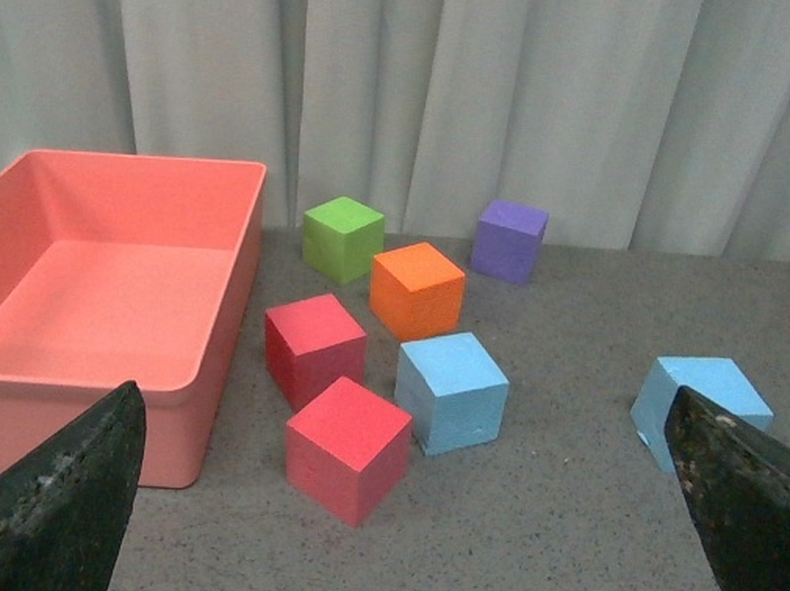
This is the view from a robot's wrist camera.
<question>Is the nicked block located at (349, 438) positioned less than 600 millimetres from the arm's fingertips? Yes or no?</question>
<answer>yes</answer>
